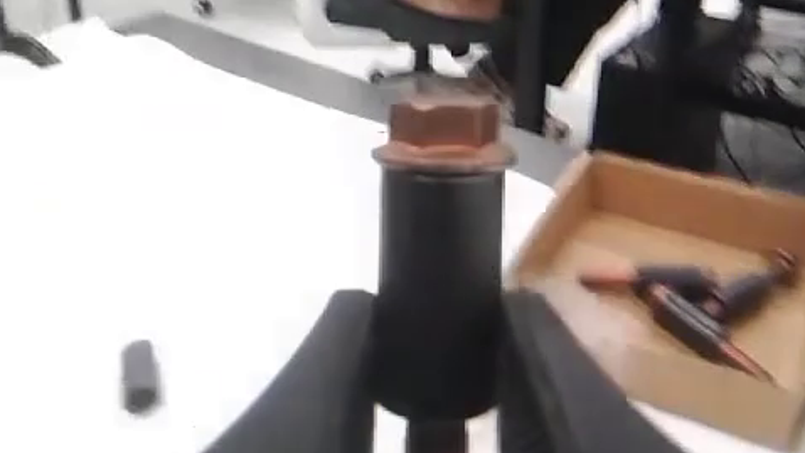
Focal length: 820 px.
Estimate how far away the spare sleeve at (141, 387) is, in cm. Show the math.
True size ≈ 3.3 cm
Edge pixels: (141, 341), (141, 413)
Size in pixels = 413 - 341 = 72 px
Distance from the camera = focal length * true size / size in pixels = 820 * 3.3 / 72 = 37.6 cm
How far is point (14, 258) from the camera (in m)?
0.483
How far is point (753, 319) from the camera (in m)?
0.448
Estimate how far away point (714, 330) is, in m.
0.418
